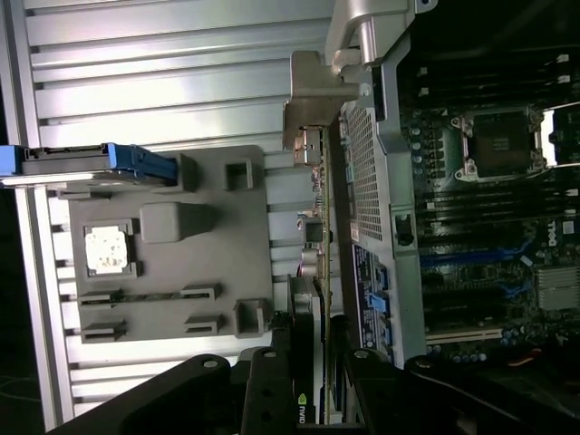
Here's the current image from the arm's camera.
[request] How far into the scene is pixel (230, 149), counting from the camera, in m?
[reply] Roughly 0.390 m.
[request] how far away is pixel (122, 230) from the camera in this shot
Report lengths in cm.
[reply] 38.0 cm, roughly.
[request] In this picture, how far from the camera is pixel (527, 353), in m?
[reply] Looks like 0.350 m.
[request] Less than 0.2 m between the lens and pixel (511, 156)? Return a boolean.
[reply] false
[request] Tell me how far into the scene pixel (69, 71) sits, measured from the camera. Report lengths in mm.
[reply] I'd estimate 392 mm.
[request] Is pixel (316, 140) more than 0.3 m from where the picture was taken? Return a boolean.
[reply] false
